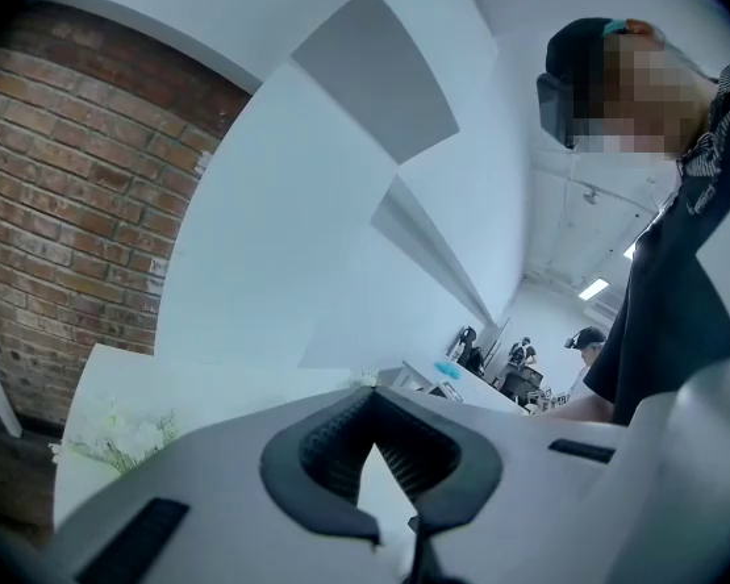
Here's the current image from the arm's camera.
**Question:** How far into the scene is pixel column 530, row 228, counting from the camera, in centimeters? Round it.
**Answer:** 256 cm.

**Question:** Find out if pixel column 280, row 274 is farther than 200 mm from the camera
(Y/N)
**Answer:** Y.

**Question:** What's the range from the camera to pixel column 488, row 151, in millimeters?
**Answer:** 892 mm.

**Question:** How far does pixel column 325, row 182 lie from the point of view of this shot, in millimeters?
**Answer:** 429 mm.

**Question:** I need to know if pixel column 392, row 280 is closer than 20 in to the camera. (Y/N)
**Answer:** N.

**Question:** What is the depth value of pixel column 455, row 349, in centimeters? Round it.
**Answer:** 243 cm.

